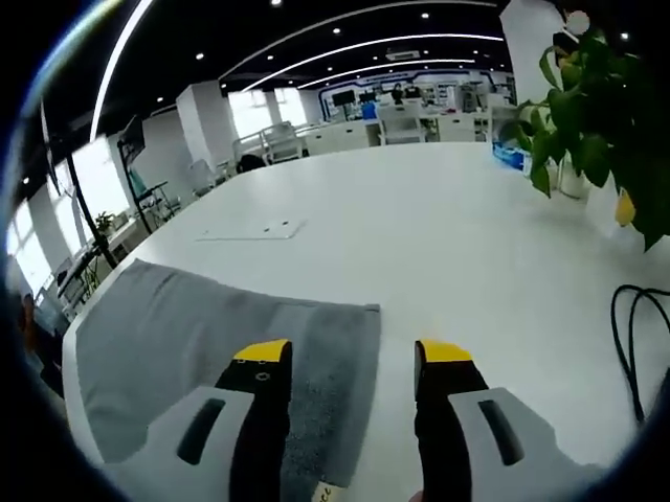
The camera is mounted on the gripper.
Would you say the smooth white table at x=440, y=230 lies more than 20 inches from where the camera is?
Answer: No
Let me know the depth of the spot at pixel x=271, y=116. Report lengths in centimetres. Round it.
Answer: 536
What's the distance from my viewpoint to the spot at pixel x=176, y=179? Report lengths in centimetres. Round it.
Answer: 356
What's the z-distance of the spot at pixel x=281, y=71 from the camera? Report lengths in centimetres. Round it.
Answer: 414
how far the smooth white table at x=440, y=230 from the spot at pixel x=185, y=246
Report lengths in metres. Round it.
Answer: 0.49
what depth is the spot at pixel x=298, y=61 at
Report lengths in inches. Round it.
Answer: 154
